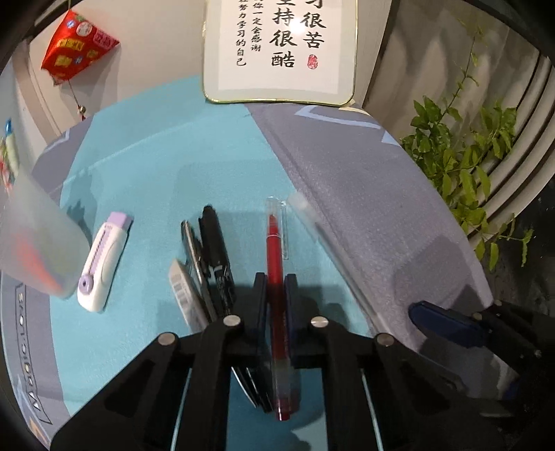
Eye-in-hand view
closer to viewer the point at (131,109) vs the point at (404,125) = The point at (131,109)
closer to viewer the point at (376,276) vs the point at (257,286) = The point at (257,286)
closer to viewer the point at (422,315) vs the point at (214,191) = The point at (422,315)
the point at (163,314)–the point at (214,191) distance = 0.099 m
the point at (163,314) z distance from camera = 0.112 m
